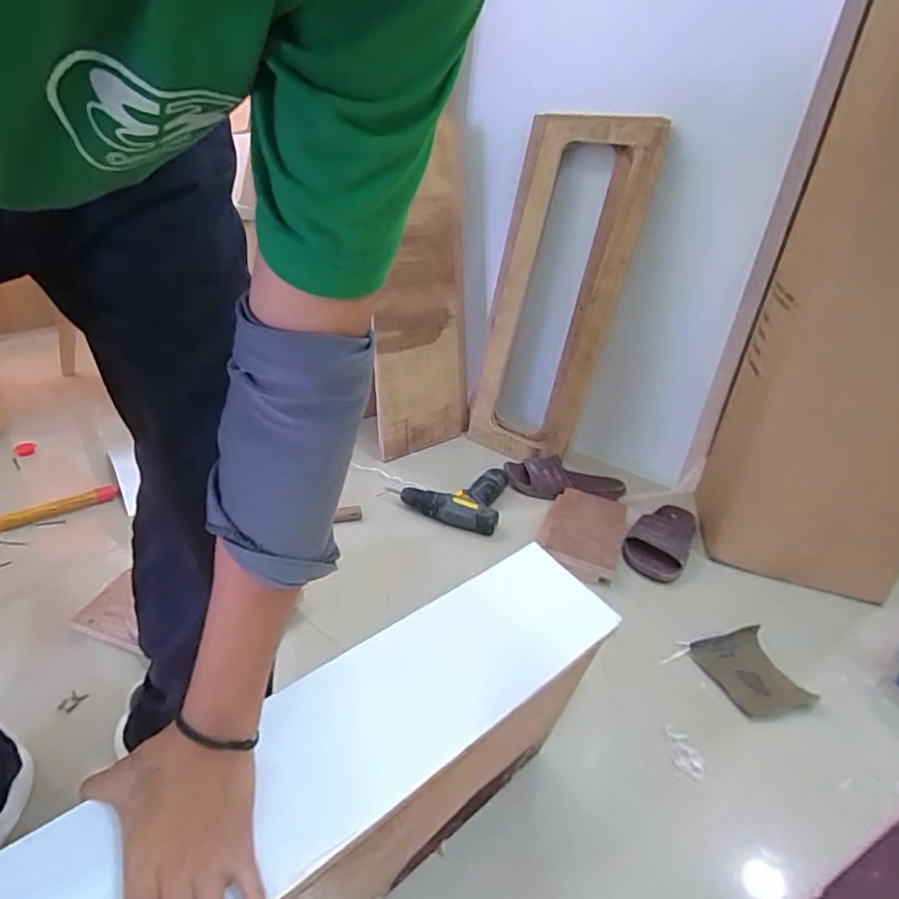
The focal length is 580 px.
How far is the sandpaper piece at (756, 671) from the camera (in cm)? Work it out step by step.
Edge pixels: (689, 644), (818, 699)
True span ≈ 19.5 cm
Span in pixels = √((818 - 689)² + (699 - 644)²) = 140 px
Depth = focal length · true span / span in pixels = 580 · 19.5 / 140 = 80.8 cm
